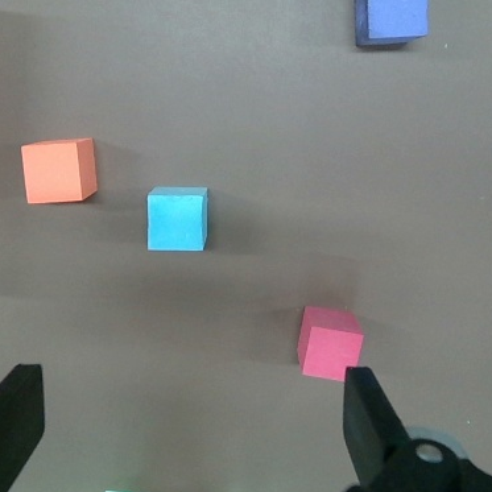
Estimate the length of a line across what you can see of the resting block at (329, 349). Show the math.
Real size: about 7.8 cm
Opposite edges: (324, 378), (336, 310)
Size in the image = sqrt((336 - 324)^2 + (378 - 310)^2) = 69 px
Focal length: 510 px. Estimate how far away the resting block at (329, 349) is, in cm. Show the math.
Depth = focal length * real size / size in the image = 510 * 7.8 / 69 = 57.7 cm
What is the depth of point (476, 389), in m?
0.631
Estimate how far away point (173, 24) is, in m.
0.568
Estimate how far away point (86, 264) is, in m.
0.618
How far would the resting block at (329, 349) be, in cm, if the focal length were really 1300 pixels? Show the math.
Depth = focal length * real size / size in the image = 1300 * 7.8 / 69 = 147.0 cm
